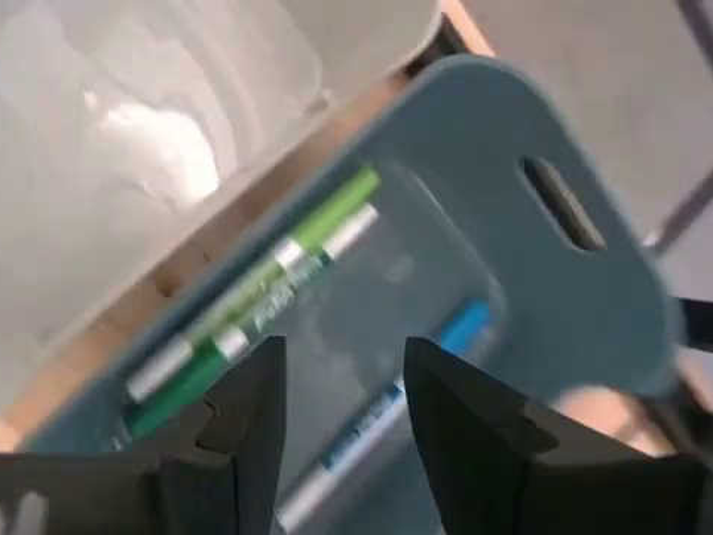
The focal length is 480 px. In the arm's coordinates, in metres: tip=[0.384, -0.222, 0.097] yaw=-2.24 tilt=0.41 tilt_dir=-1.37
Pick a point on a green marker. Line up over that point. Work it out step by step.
Green marker: pixel (256, 314)
Going straight down, the gripper lands at: (266, 304)
Gap right in the picture ≈ -0.005 m
Gap up in the picture ≈ -0.004 m
Picture right, in the arm's axes = (cos(yaw), sin(yaw)) = (cos(-2.24), sin(-2.24)) = (-0.620, -0.784)
Picture up, in the arm's axes = (-sin(yaw), cos(yaw)) = (0.784, -0.620)
Move = gap right * picture right + gap up * picture up = -0.005 * (-0.620, -0.784) + (-0.004) * (0.784, -0.620) = (0.000, 0.006) m
Target = tip + move = (0.384, -0.222) + (0.000, 0.006) = (0.384, -0.216) m
Distance to move = sqrt(0.000^2 + 0.006^2) = 0.006 m
Lined up before moving (within 0.02 m)? 0.006 < 0.02, so yes
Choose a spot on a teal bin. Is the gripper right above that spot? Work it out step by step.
Teal bin: pixel (522, 268)
Going straight down, the gripper lands at: (266, 304)
Gap right in the picture ≈ 0.109 m
Gap up in the picture ≈ 0.015 m
Picture right, in the arm's axes = (cos(yaw), sin(yaw)) = (cos(-2.24), sin(-2.24)) = (-0.620, -0.784)
Picture up, in the arm's axes = (-sin(yaw), cos(yaw)) = (0.784, -0.620)
Move = gap right * picture right + gap up * picture up = 0.109 * (-0.620, -0.784) + 0.015 * (0.784, -0.620) = (-0.056, -0.095) m
Target = tip + move = (0.384, -0.222) + (-0.056, -0.095) = (0.328, -0.317) m
Distance to move = sqrt((-0.056)^2 + (-0.095)^2) = 0.110 m
Lined up (within 0.02 m)? 0.110 >= 0.02, so no
